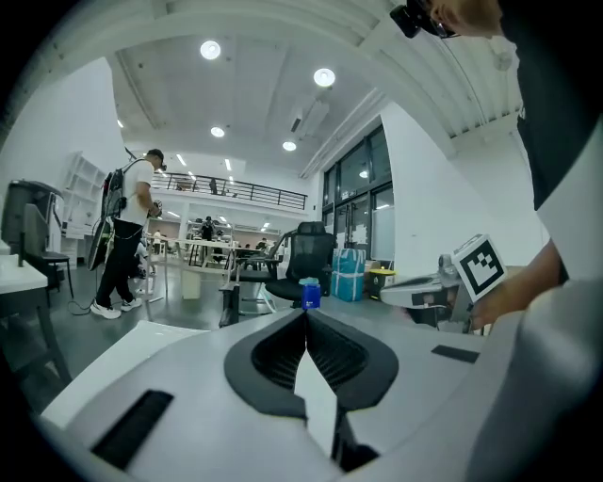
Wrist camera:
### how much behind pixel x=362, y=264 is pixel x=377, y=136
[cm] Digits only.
97

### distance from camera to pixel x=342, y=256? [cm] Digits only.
230

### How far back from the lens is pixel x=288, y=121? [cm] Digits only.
397

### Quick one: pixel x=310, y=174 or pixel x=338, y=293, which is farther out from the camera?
pixel x=310, y=174

